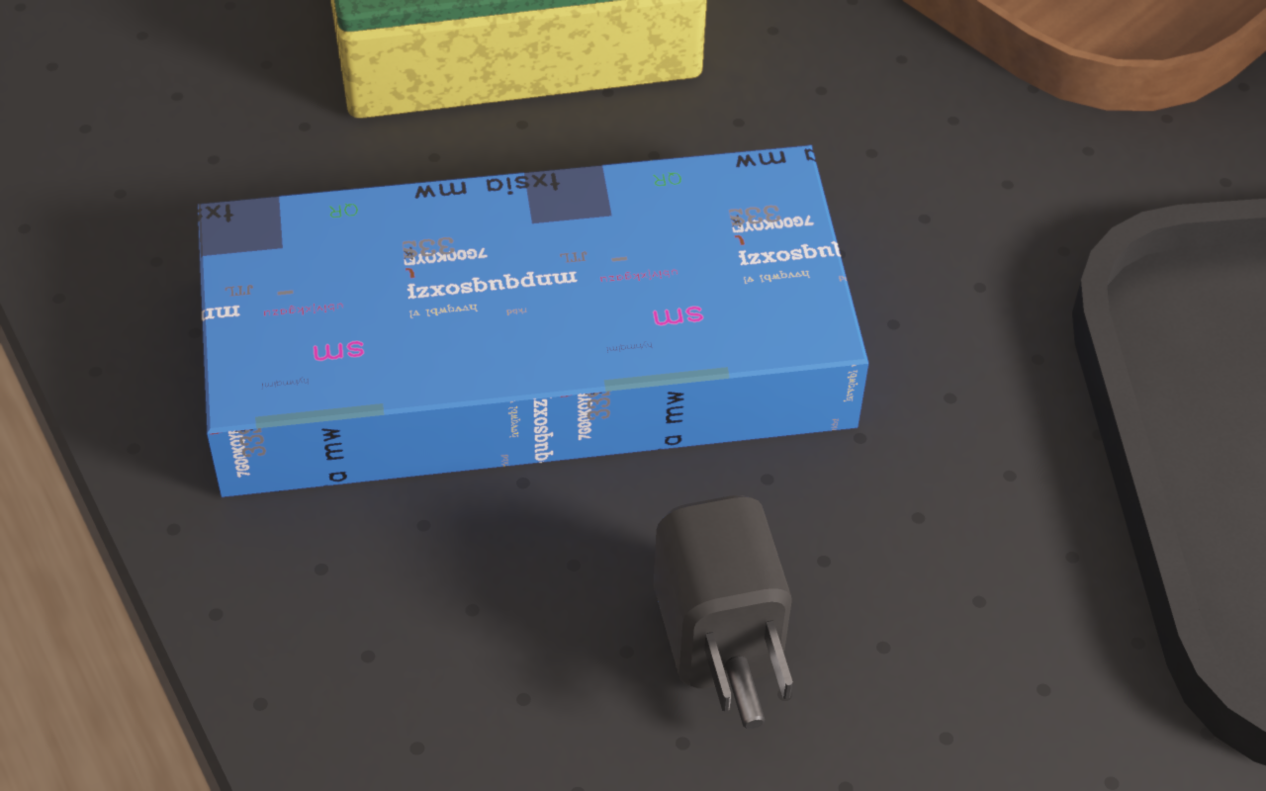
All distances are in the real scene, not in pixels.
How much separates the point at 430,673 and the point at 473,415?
5.7cm

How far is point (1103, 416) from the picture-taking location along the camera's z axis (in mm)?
515

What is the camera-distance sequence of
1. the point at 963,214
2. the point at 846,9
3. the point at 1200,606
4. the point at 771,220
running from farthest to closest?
the point at 846,9, the point at 963,214, the point at 771,220, the point at 1200,606

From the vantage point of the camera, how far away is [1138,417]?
506mm

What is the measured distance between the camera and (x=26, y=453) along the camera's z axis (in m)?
1.307

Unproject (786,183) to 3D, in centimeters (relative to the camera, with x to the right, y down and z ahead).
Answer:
(3.6, -5.0, 52.8)

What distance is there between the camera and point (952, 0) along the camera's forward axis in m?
0.587

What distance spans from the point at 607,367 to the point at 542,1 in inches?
4.22

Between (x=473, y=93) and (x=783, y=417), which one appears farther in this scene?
(x=473, y=93)

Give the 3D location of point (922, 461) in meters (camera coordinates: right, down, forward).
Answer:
(0.066, 0.015, 0.513)

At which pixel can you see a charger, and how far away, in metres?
[723, 599], 0.449 metres

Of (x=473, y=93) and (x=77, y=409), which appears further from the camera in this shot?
(x=473, y=93)

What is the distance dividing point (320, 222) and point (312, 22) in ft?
0.317

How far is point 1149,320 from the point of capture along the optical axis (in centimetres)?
53.5

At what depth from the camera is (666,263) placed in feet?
1.681

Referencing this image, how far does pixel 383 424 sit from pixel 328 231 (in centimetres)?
5.4

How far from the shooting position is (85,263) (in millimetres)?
543

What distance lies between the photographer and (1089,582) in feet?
1.621
